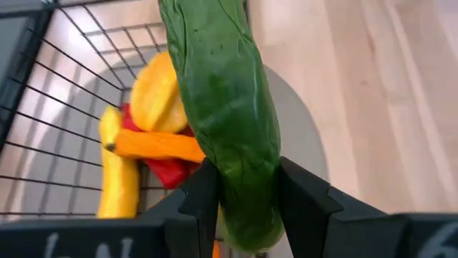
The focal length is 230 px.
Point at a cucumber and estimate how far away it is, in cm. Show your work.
Pixel: (227, 122)
Edge pixels: (193, 130), (274, 109)
Span in pixels = sqrt((274 - 193)^2 + (130 - 109)^2) = 84 px
Real span: about 3.2 cm
Distance from the camera = focal length * real span / span in pixels = 230 * 3.2 / 84 = 8.8 cm
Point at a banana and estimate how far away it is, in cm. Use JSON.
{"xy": [117, 179], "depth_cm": 24.8}
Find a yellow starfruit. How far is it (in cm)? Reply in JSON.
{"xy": [159, 93], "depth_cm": 24.6}
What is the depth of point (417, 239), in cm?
3.6
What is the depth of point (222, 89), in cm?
7.9
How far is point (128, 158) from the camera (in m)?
0.255
